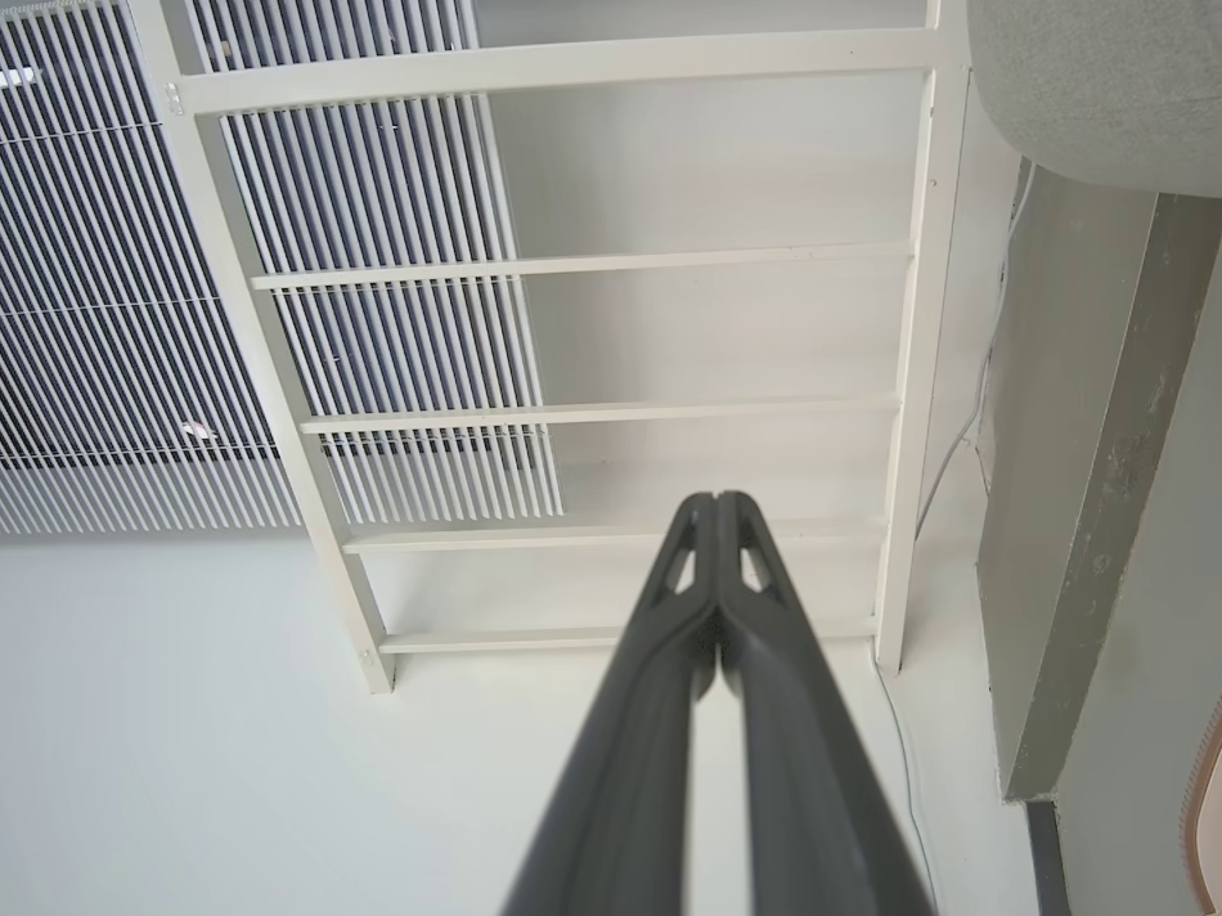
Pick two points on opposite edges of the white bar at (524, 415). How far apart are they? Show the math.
True size ≈ 80.0 cm
Edge pixels: (300, 425), (896, 400)
Size in pixels = √((896 − 300)² + (425 − 400)²) = 597 px
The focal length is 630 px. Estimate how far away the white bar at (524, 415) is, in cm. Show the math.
Distance from the camera = focal length × true size ÷ size in pixels = 630 × 80.0 ÷ 597 = 84.4 cm
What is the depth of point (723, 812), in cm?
92.7
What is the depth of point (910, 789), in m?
0.946
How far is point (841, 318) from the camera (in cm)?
101.4
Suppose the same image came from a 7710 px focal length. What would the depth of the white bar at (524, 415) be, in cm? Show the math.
Distance from the camera = focal length × true size ÷ size in pixels = 7710 × 80.0 ÷ 597 = 1033.2 cm
